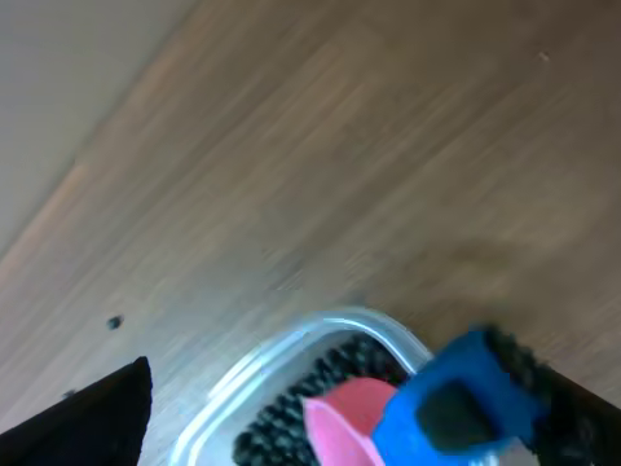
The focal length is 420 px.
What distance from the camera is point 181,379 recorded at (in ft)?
1.051

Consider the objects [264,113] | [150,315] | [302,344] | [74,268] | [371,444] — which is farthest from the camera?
[74,268]

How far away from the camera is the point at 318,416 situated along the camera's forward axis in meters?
0.190

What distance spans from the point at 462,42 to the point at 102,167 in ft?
1.059

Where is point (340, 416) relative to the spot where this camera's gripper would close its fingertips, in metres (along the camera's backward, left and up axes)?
(-0.085, -0.007, -0.044)

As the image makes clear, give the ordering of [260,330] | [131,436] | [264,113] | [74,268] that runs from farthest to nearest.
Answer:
1. [74,268]
2. [264,113]
3. [260,330]
4. [131,436]

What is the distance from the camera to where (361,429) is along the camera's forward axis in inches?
6.79

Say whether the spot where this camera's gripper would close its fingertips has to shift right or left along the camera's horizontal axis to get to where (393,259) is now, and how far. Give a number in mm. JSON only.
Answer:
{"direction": "right", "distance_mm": 45}

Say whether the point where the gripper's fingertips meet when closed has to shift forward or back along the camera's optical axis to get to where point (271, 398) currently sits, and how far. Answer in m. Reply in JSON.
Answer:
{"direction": "forward", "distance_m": 0.139}

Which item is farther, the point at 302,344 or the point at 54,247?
the point at 54,247

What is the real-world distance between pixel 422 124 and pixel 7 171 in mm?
366

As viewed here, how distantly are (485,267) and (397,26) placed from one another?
166 millimetres

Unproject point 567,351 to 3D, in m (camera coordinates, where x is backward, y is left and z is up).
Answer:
(-0.203, -0.131, -0.060)

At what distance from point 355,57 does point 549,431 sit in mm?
258

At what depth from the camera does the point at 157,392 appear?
0.331m

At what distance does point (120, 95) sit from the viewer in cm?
39.5

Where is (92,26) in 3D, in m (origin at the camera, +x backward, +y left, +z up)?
(-0.336, 0.169, 0.161)

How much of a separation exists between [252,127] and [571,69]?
0.691ft

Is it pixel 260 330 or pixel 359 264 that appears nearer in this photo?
pixel 359 264

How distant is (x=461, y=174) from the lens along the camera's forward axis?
24.0cm

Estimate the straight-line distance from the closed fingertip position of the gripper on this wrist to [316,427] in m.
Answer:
0.111

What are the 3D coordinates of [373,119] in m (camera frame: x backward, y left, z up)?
(-0.271, -0.041, 0.074)

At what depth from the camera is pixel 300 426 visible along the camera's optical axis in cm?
23.2

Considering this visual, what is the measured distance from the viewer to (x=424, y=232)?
246mm

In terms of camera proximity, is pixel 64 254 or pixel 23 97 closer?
pixel 23 97

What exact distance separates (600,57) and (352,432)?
0.747 ft

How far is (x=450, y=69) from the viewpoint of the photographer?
0.250m
